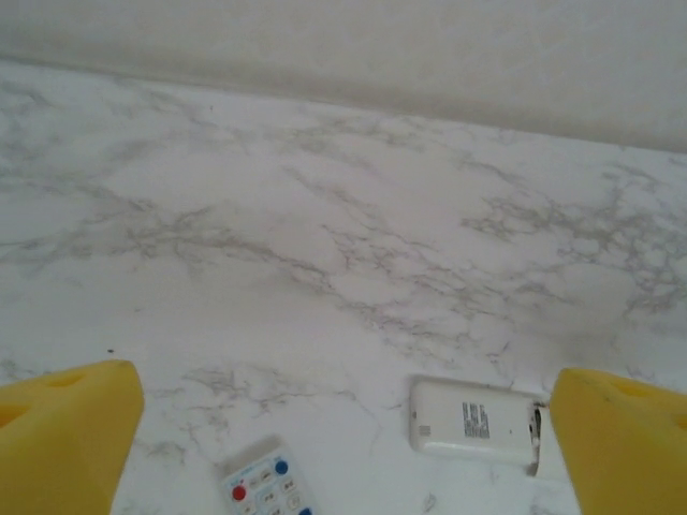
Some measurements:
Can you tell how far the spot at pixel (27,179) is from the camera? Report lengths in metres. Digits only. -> 0.371
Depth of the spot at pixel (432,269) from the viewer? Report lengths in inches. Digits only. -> 16.4
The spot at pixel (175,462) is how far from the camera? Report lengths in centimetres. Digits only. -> 28.2
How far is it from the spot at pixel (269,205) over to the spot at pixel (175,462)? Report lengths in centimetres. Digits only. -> 23.5
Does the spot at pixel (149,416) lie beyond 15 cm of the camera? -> Yes
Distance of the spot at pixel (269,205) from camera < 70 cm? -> Yes
